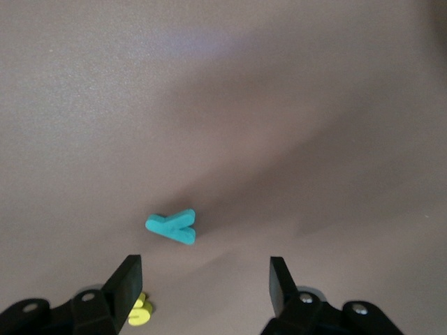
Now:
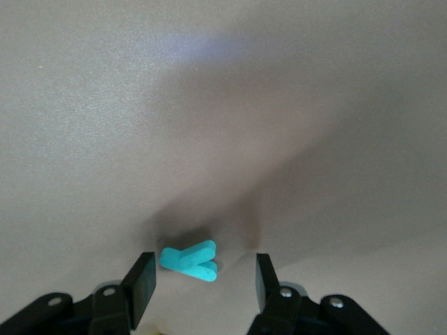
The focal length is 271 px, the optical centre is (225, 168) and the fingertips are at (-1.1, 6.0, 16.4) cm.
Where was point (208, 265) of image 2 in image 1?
[188, 230]
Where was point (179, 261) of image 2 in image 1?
[163, 225]
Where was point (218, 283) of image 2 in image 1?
[196, 246]
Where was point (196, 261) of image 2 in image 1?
[177, 226]
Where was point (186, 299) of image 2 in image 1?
[167, 260]
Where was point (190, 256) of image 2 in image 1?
[172, 222]
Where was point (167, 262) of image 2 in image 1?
[152, 226]
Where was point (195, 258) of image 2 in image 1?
[176, 224]
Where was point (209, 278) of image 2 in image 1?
[188, 242]
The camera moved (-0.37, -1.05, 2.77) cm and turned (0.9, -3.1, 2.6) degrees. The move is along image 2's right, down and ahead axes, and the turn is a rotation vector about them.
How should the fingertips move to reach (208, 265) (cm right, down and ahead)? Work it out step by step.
Same point in image 1: (188, 230)
Lens distortion: small
Corrected for the turn = (188, 230) rotated by (-0.9, 3.1, -2.6) degrees = (206, 235)
Disparity in y = 235 − 265 = -30 px
Pixels from centre = 235 − 168 = 67 px
Depth = (focal length × move down − pixels from centre × move ahead) / disparity = (271 × (-1.05) − 67 × 2.77) / (-30) = (-284.55 − 185.59) / (-30) = -470.14 / (-30) = 15.7 cm
Right of the camera = (x − centre x) × depth / focal length = (208 − 225) × 15.7 / 271 = -1.0 cm
Down from the camera = (y − centre y) × depth / focal length = (265 − 168) × 15.7 / 271 = 5.6 cm
From the fingertips = (right, down, depth) − fingertips = (-1.0, 5.6, 15.7) − (-1.1, 6.0, 16.4) = (0.1, -0.4, -0.7) cm
Between the fingers? yes
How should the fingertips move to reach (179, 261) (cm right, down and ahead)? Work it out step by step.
Same point in image 1: (163, 225)
Lens distortion: small
Corrected for the turn = (163, 225) rotated by (-0.9, 3.1, -2.6) degrees = (181, 231)
Disparity in y = 231 − 261 = -30 px
Pixels from centre = 231 − 168 = 63 px
Depth = (focal length × move down − pixels from centre × move ahead) / disparity = (271 × (-1.05) − 63 × 2.77) / (-30) = (-284.55 − 174.51) / (-30) = -459.06 / (-30) = 15.3 cm
Right of the camera = (x − centre x) × depth / focal length = (179 − 225) × 15.3 / 271 = -2.6 cm
Down from the camera = (y − centre y) × depth / focal length = (261 − 168) × 15.3 / 271 = 5.3 cm
From the fingertips = (right, down, depth) − fingertips = (-2.6, 5.3, 15.3) − (-1.1, 6.0, 16.4) = (-1.5, -0.7, -1.1) cm
Between the fingers? yes
